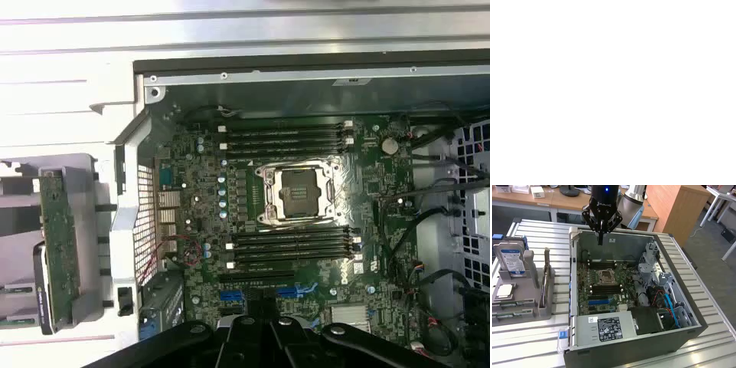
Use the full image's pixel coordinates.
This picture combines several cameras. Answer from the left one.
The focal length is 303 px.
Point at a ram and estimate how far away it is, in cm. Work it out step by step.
Position in the image: (57, 229)
Opposite edges: (54, 170), (65, 325)
Size in the image = sqrt((65 - 54)**2 + (325 - 170)**2) = 155 px
True size ~ 16.5 cm
Distance from the camera = focal length * true size / size in the image = 303 * 16.5 / 155 = 32.3 cm
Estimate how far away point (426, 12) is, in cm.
38.7
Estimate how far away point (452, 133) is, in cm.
37.9
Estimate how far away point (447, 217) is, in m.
0.38
